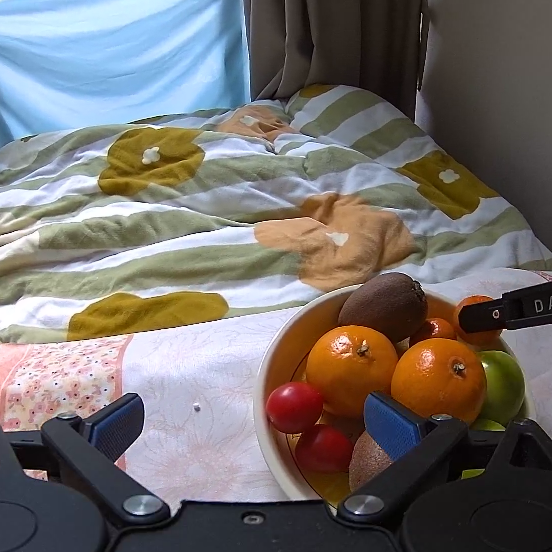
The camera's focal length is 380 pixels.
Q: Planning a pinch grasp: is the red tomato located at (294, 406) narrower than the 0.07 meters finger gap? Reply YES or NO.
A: YES
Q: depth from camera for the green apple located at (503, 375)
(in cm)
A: 20.4 centimeters
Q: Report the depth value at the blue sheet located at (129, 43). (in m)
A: 1.024 meters
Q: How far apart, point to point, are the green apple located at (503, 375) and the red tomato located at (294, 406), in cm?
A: 14.2 centimeters
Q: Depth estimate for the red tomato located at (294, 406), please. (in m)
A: 0.216 meters
